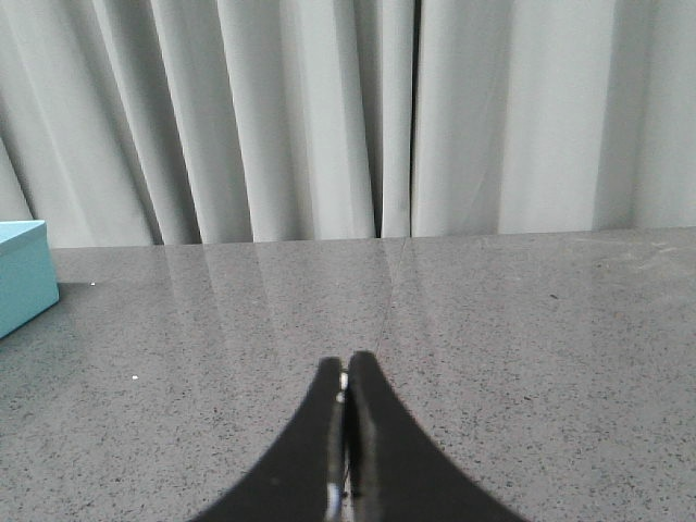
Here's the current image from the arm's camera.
Compare pixel (147, 392) with pixel (335, 19): which one is closer to the camera?
(a) pixel (335, 19) (b) pixel (147, 392)
(b) pixel (147, 392)
Checking: how far is pixel (673, 187) from my camera right now?
(a) 68.8 cm (b) 28.9 cm (c) 44.6 cm (d) 18.7 cm
(a) 68.8 cm
farther from camera: pixel (462, 384) or pixel (459, 48)?
(a) pixel (462, 384) (b) pixel (459, 48)
(b) pixel (459, 48)
Check whether the distance from the camera to pixel (241, 447) exceeds 24 cm.
(a) No (b) Yes
(b) Yes
How far away from the viewer does pixel (355, 476) sit?
(a) 9.1 cm (b) 0.9 cm (c) 1.9 cm (d) 4.2 cm
(a) 9.1 cm
Measure pixel (673, 187) to pixel (241, 447), straight line.
(a) 98.5 cm (b) 250.3 cm (c) 61.8 cm (d) 157.0 cm
(c) 61.8 cm
